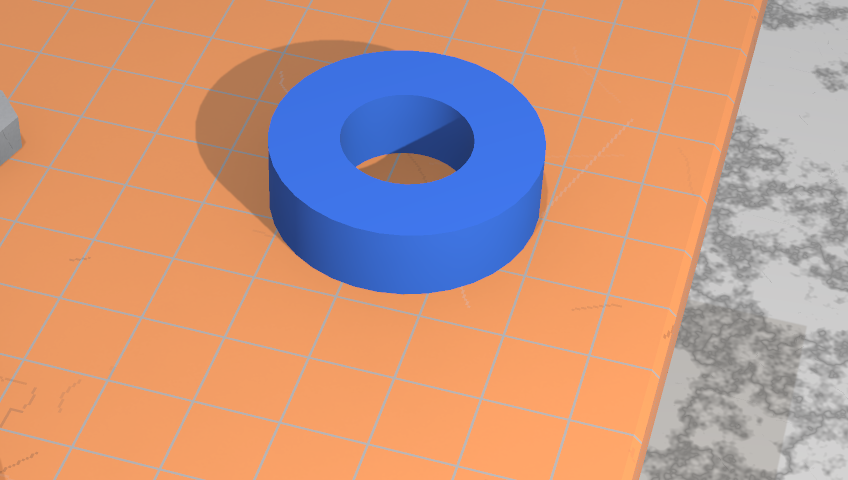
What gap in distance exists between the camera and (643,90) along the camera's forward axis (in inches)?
20.66

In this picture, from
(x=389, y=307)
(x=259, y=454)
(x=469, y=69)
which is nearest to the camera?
(x=259, y=454)

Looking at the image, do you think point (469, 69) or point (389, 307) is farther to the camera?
point (469, 69)

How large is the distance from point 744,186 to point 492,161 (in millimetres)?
1275

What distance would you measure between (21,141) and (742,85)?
19.5 centimetres

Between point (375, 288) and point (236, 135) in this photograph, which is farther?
point (236, 135)

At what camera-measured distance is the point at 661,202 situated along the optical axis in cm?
49.5

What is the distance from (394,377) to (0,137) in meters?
0.118

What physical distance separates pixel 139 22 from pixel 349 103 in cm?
8.0

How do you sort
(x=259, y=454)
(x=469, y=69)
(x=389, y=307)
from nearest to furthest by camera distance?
(x=259, y=454) < (x=389, y=307) < (x=469, y=69)

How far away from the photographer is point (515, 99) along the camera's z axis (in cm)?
49.1

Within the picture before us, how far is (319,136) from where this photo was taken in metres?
0.479

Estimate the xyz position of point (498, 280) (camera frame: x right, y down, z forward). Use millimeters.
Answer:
(17, 9, 473)

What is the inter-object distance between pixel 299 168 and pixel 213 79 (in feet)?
0.204

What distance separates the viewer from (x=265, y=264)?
474 millimetres

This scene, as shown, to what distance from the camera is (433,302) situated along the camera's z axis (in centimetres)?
46.8

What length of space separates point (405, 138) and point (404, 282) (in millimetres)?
49

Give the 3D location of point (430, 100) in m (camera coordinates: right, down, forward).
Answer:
(0.002, -0.034, 0.491)

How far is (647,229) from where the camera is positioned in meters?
0.488

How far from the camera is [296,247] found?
47.5 cm

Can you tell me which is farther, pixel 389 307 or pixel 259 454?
pixel 389 307

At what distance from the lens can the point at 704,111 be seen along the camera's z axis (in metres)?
0.520

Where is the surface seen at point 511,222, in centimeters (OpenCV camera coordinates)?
(2.0, -0.4, 46.8)
